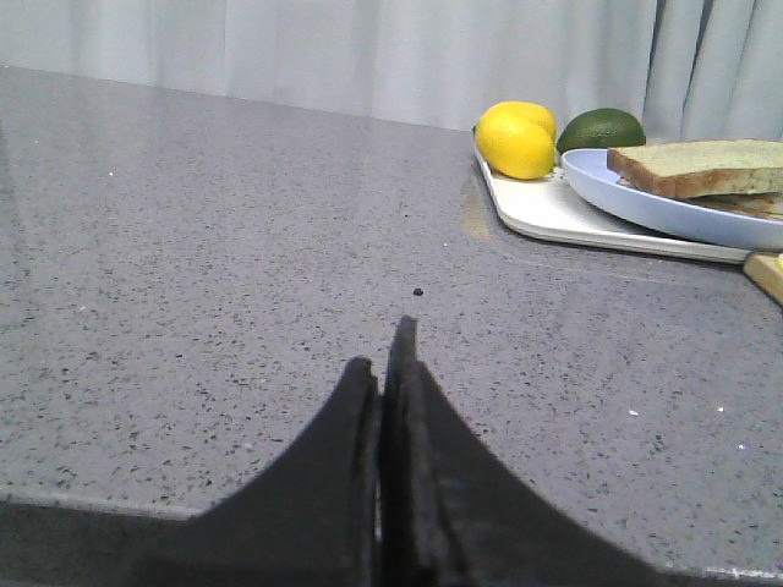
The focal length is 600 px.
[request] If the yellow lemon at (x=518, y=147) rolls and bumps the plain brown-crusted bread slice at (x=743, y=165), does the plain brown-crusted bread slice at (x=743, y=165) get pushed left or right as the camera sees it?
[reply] right
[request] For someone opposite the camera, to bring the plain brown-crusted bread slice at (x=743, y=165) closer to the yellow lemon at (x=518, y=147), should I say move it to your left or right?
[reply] right
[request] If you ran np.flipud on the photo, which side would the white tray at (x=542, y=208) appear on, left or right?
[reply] right
